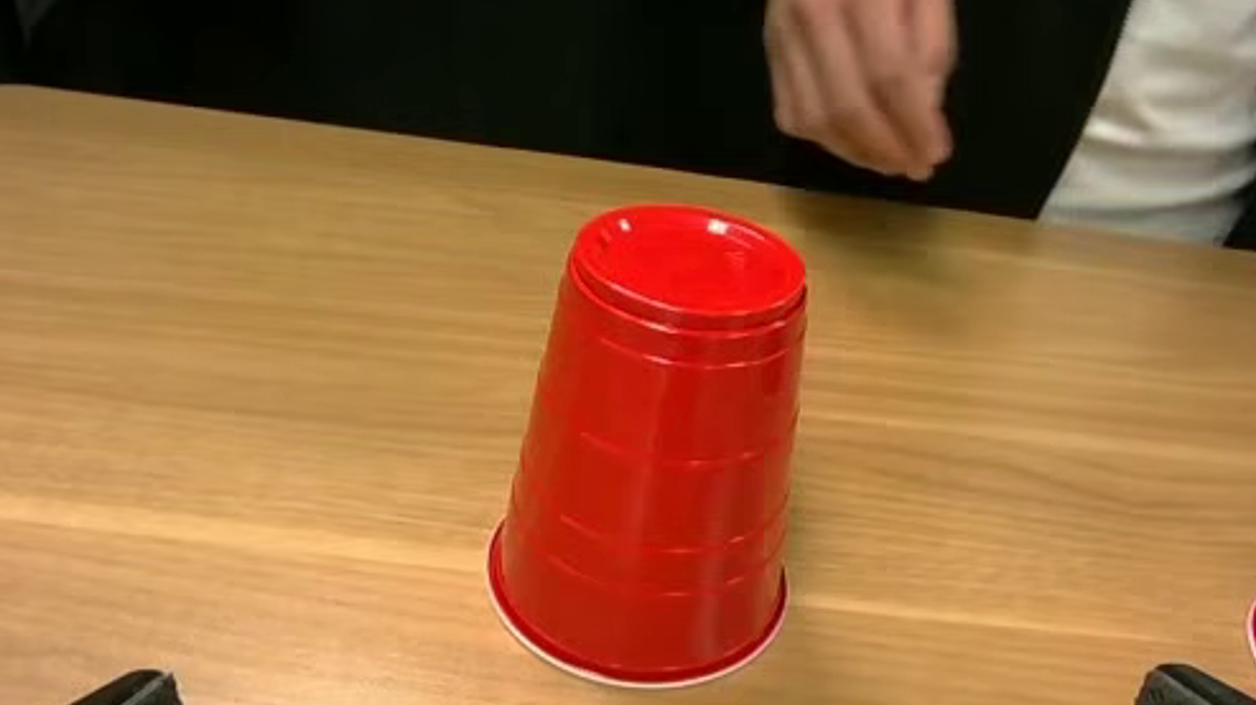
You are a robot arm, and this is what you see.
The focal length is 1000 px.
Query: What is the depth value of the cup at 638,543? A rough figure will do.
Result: 10 inches
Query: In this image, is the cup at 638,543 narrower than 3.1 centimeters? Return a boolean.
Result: False
